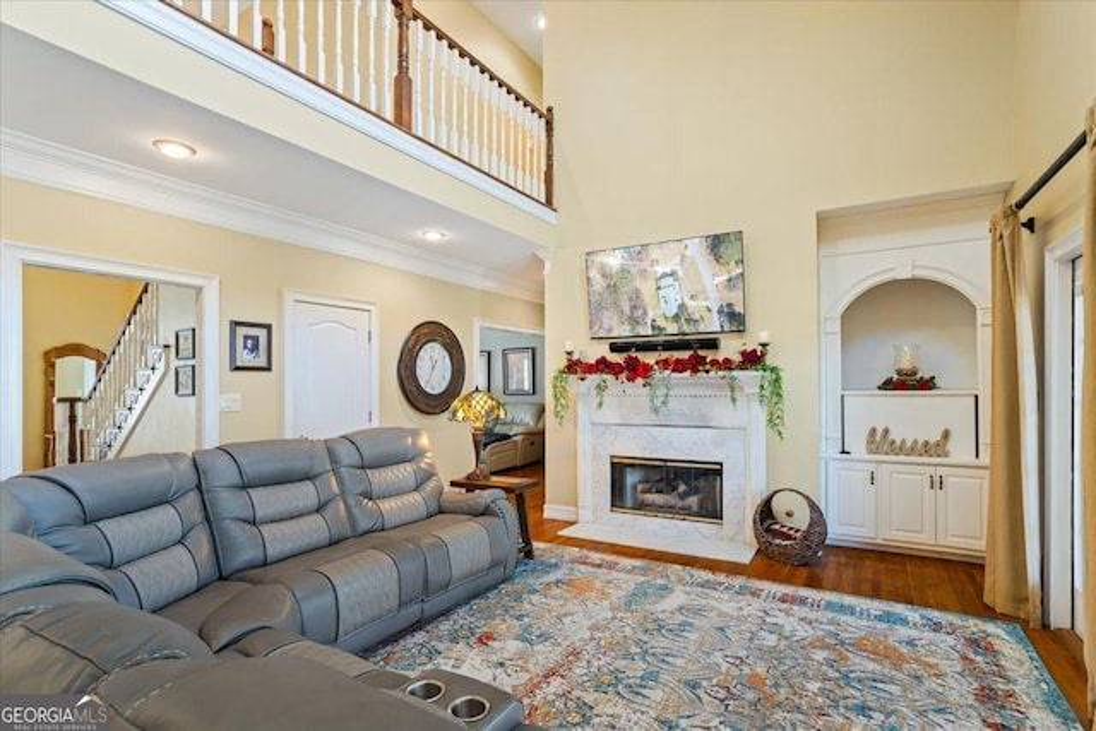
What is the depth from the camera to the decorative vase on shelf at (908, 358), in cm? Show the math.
Edges: (907, 343), (907, 377)
Actual size across the view ≈ 28.4 cm
Apparent size = 377 - 343 = 34 px
Focal length ≈ 540 px
Distance from the camera = focal length × actual size / apparent size = 540 × 28.4 / 34 = 451.1 cm
